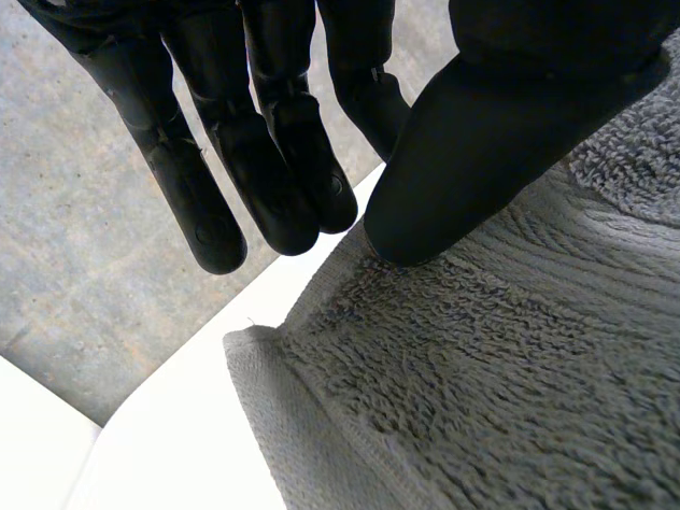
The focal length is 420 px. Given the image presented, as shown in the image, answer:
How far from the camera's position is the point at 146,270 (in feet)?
1.626

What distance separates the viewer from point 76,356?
49.1cm

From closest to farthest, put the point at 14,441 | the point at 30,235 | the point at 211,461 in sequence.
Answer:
the point at 211,461, the point at 14,441, the point at 30,235

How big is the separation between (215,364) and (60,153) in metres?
0.288

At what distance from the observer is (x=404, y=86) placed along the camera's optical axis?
542mm

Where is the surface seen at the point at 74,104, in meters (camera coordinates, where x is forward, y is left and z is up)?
(0.447, 0.282, 0.160)

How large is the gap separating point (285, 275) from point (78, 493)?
0.274 meters

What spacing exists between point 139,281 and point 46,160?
160mm

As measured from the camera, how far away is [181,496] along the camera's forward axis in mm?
248

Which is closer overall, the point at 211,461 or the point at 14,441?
the point at 211,461

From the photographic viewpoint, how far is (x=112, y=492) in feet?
1.061

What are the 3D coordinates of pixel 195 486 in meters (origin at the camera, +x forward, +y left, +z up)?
(0.245, 0.085, -0.137)

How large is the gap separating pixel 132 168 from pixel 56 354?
0.234 m

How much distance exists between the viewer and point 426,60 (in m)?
0.546

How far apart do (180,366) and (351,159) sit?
319 mm

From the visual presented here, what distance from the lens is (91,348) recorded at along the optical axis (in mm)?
494

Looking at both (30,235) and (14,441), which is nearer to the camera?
(14,441)

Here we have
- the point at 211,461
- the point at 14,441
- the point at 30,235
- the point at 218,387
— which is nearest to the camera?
the point at 211,461

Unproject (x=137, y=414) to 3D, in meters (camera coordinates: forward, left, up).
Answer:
(0.435, 0.211, -0.167)

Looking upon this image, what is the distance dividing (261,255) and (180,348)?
0.151m

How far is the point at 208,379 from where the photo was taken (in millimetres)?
368

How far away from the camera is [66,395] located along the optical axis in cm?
49.5

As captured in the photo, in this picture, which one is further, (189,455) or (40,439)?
(40,439)
